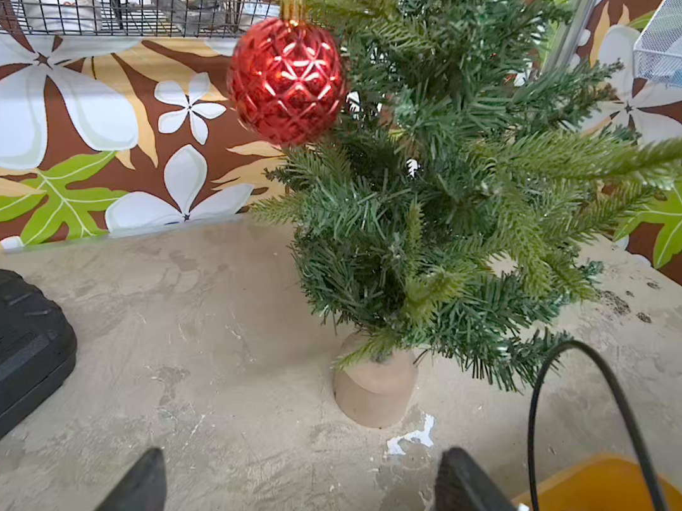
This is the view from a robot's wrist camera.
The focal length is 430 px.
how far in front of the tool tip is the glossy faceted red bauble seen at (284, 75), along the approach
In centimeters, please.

13.2 centimeters

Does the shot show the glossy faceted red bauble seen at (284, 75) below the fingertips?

no

